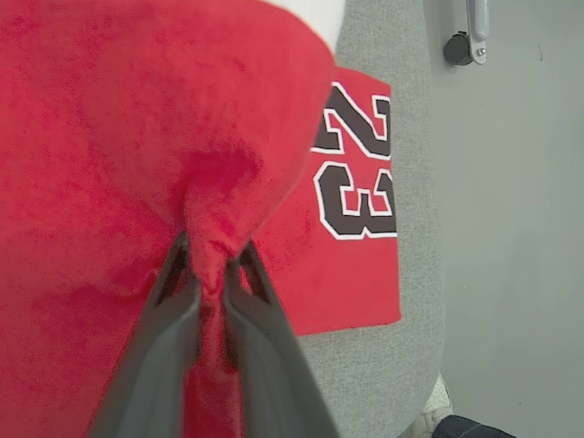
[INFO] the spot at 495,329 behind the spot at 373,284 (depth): 0.81 m
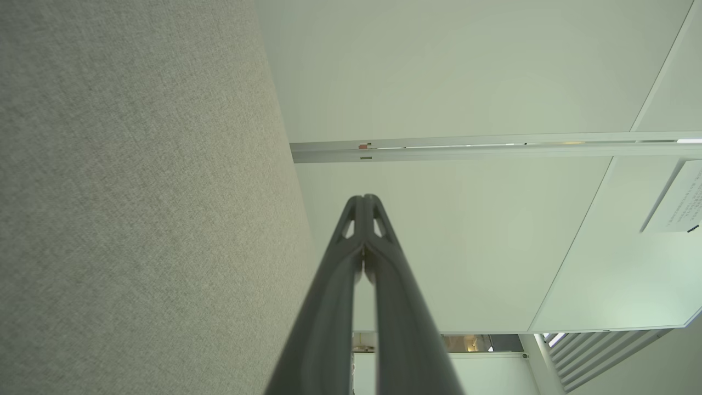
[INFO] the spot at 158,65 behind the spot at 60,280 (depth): 0.06 m
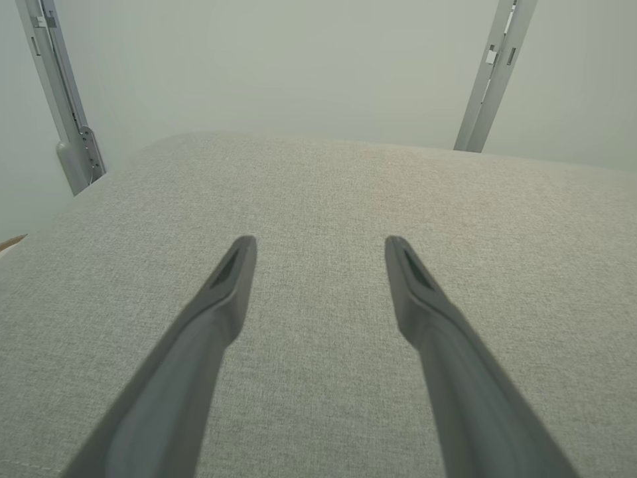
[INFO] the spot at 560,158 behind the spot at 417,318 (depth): 0.74 m
